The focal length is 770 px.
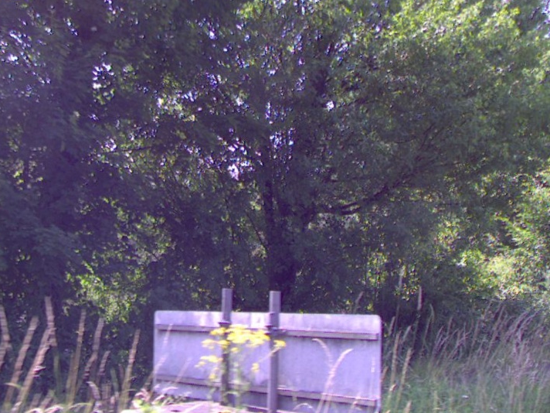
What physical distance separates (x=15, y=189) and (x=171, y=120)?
2970 mm

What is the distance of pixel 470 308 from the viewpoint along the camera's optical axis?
22.3 m

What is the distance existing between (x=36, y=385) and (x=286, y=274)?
8.55 metres

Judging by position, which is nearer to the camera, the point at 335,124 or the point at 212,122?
the point at 212,122

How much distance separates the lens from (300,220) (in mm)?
18424

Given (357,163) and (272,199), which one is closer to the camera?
(357,163)

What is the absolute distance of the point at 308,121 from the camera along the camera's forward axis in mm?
15952

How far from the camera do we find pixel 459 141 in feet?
48.9

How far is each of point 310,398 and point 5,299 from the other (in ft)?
16.3

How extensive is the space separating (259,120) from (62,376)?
202 inches

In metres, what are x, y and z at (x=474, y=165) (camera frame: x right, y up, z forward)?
(4.05, 0.76, 16.80)

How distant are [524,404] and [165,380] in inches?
123

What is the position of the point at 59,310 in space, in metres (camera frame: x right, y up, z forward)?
(-3.78, -1.74, 13.00)

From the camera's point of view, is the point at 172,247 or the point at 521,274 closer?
the point at 172,247

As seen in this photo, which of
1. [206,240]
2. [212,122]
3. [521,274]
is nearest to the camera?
[212,122]

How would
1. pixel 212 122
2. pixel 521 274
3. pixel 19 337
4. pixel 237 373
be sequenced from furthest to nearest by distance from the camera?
pixel 521 274, pixel 212 122, pixel 19 337, pixel 237 373

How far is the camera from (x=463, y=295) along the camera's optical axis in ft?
77.0

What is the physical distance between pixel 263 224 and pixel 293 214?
1246mm

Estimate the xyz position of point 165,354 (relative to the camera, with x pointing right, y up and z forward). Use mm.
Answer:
(-828, -1073, 5672)

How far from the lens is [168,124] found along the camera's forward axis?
13.2 m

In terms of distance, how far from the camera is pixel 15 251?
10354 millimetres

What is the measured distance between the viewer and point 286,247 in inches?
642

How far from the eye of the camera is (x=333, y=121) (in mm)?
15109
